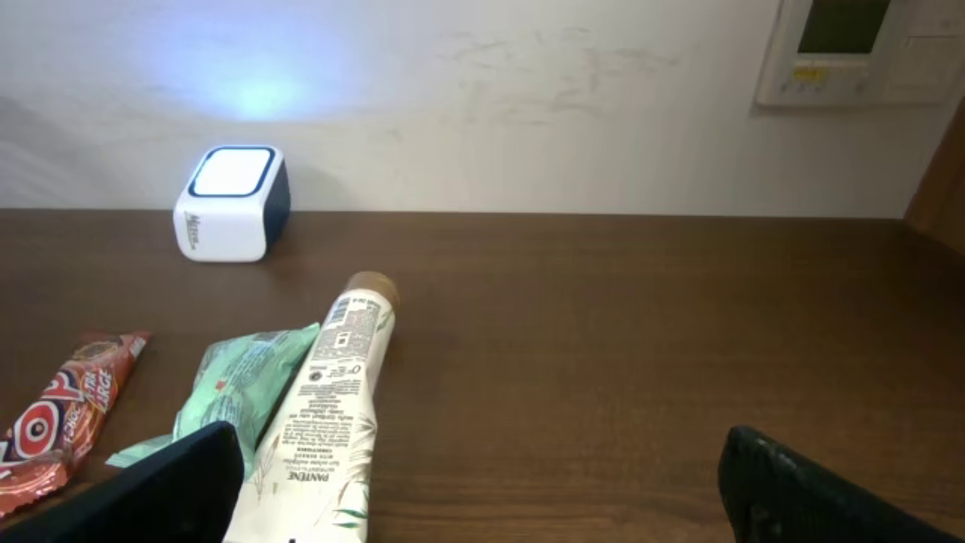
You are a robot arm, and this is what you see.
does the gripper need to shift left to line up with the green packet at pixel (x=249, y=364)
yes
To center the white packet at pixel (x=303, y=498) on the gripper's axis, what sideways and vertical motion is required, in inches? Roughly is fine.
Aligning the claw with the white packet at pixel (x=303, y=498) in the end effector's frame takes 3 in to the left and 5 in down.
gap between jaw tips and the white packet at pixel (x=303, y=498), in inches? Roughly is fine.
Measured at the fingertips, my distance to the white packet at pixel (x=303, y=498) is 8 in.
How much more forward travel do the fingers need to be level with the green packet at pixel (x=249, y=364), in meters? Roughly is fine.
Looking down the gripper's axis, the fingertips are behind the green packet at pixel (x=249, y=364) by 0.17 m.
